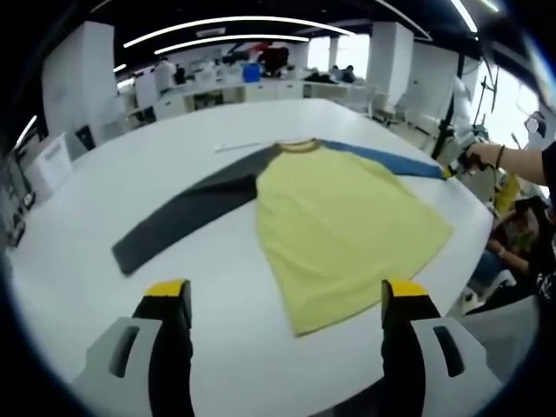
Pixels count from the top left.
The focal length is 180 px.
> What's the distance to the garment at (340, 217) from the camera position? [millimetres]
296
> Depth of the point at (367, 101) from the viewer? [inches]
85
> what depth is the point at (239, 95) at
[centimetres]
226
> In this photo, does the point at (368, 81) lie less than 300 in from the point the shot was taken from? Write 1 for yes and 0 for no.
1
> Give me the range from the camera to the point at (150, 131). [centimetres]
67
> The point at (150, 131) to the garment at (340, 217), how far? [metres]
0.91
